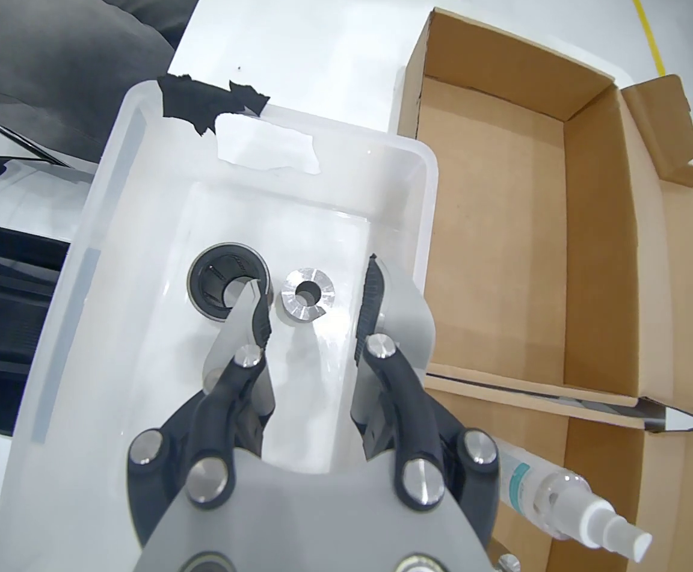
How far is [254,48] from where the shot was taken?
0.287m

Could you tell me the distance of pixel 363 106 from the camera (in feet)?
0.981

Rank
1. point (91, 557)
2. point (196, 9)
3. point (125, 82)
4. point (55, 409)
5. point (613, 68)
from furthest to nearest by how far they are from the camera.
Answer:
point (613, 68) → point (125, 82) → point (196, 9) → point (91, 557) → point (55, 409)

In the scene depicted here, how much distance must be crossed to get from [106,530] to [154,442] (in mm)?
242

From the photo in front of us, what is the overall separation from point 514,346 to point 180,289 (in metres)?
0.311

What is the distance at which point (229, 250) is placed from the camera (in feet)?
0.593

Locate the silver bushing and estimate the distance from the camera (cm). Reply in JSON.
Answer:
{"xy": [305, 294], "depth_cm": 21.9}

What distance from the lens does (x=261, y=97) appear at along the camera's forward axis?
0.164 metres

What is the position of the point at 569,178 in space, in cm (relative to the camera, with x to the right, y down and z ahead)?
(25.1, -12.1, 32.1)

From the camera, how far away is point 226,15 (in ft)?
0.942

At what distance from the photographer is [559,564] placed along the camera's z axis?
0.244 meters

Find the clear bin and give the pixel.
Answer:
(432, 162)

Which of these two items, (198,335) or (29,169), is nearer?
(198,335)

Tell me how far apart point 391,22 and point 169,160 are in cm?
30.6

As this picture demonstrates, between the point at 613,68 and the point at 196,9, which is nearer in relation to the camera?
the point at 196,9

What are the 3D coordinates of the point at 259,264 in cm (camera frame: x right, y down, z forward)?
(-5.7, -1.3, 18.1)

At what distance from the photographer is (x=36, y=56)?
0.921 feet

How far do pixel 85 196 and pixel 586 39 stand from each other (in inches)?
87.35

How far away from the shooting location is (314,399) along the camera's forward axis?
0.795 feet
